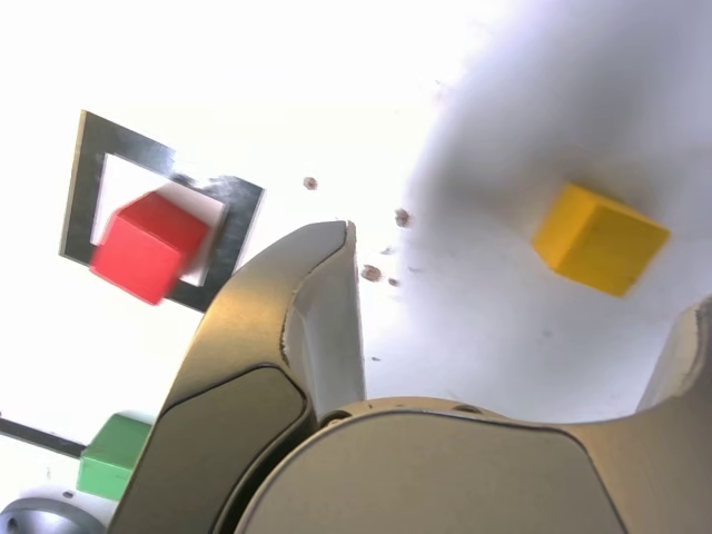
If depth is the z coordinate along the optical axis, pointing away from the lens, is the depth of the green cube at 109,458 lower than that of the yellow cube at 596,241?
(1) yes (2) no
Answer: (2)
If the robot finishes with the yellow cube at 596,241 and moves on to the green cube at 109,458, is its sideways motion in the image to the right or left?
(1) left (2) right
Answer: (1)
If a cloth were dragged sideways across the view toward the left, which would be the final one it met, the green cube at 109,458 or the yellow cube at 596,241?
(1) the yellow cube (2) the green cube
Answer: (2)
To focus on the green cube at 109,458 instead of the yellow cube at 596,241, should a photographer set the lens nearer or farther?
(1) nearer (2) farther
Answer: (2)
If a banner gradually covered the image from the top down, which of the green cube at 109,458 or the yellow cube at 596,241 would be hidden first?
(1) the yellow cube (2) the green cube
Answer: (1)
